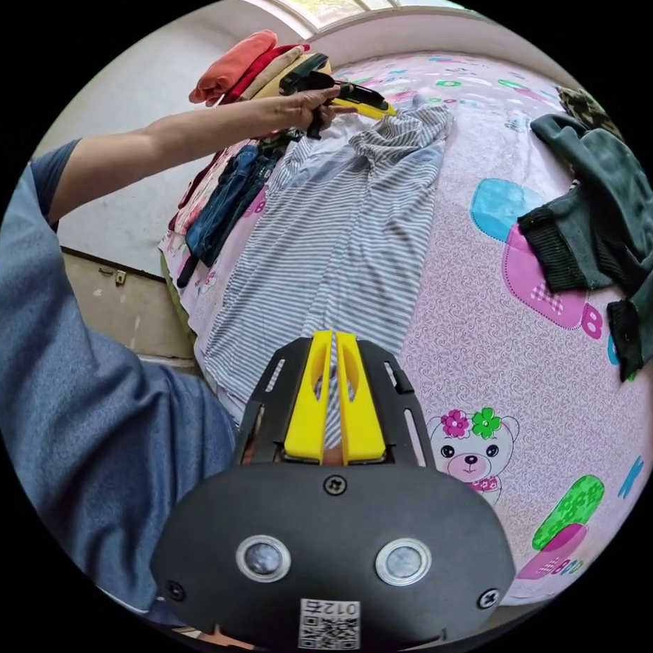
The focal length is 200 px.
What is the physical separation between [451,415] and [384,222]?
0.28 meters

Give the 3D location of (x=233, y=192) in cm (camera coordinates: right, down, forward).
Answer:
(-28.2, -40.7, 48.7)

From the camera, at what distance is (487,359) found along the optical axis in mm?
177

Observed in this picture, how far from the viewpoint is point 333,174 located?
1.194ft

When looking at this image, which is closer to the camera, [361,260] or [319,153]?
[361,260]

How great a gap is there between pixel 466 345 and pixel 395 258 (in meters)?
0.14

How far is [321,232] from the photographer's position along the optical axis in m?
0.34

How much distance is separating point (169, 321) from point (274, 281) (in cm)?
204.9

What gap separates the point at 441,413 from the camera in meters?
0.19

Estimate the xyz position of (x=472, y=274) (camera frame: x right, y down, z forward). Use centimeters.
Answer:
(18.2, -6.6, 20.4)

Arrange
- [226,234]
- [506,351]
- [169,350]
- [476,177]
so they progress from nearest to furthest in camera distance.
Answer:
[506,351]
[476,177]
[226,234]
[169,350]

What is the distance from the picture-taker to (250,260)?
1.387ft

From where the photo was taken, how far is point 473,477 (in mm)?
149

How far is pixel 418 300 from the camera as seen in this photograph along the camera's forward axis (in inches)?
9.30

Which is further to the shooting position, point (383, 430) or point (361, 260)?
point (361, 260)

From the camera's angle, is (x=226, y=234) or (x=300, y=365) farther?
(x=226, y=234)

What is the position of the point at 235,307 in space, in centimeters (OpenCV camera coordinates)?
(-19.6, -4.2, 40.1)

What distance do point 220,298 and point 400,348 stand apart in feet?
1.47

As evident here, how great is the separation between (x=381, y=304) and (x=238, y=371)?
0.30 m

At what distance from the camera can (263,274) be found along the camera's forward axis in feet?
1.28

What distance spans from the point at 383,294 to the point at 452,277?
9.4 cm

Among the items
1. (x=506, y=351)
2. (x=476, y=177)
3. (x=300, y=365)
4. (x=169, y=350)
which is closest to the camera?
(x=300, y=365)

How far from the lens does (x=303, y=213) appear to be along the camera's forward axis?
0.37 m
